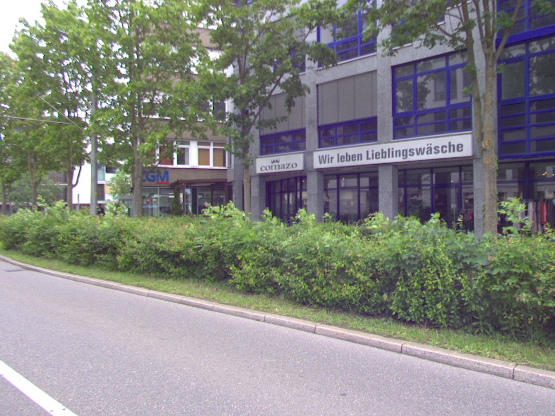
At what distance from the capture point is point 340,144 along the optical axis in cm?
1866

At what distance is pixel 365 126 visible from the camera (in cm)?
1772

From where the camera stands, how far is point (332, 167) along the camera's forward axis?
18492 mm

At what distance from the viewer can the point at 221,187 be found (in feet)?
109

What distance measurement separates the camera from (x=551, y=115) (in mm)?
13344

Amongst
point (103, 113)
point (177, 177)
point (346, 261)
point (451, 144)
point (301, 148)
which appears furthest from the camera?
point (177, 177)

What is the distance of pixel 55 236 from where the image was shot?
44.3 ft

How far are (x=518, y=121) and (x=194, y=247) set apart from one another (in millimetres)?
11331

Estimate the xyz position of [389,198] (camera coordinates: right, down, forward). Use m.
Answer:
(4.30, -0.36, 16.85)

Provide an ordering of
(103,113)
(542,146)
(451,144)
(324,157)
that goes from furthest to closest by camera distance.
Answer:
(103,113)
(324,157)
(451,144)
(542,146)

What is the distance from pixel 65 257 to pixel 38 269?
811 mm

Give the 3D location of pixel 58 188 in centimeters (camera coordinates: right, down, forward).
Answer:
(-2817, -249, 6079)

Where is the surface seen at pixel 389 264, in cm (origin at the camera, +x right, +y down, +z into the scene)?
(142, 69, 559)

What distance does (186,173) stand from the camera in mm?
32475

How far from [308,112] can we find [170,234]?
11704 mm

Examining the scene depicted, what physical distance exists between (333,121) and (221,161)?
52.7 ft

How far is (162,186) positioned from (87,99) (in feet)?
26.2

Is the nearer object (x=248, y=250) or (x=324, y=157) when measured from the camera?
(x=248, y=250)

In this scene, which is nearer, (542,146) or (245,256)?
(245,256)

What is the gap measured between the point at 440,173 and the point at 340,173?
4.83 m

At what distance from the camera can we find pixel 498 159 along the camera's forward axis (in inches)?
405

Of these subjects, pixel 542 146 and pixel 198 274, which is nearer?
pixel 198 274

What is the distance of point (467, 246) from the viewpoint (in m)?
5.15
